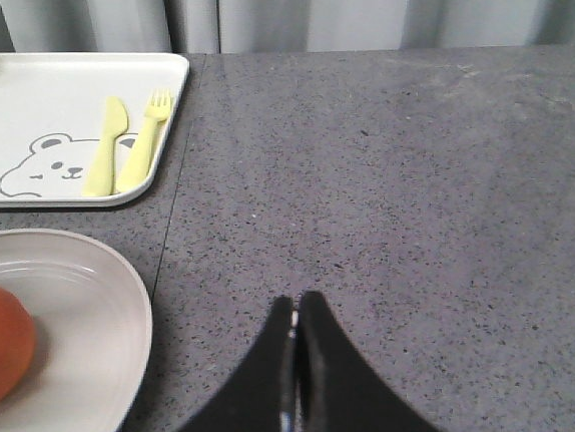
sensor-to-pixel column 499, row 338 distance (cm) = 30.0
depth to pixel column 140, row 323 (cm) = 28.5
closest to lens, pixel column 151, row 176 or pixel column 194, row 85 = pixel column 151, row 176
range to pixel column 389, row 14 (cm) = 59.8
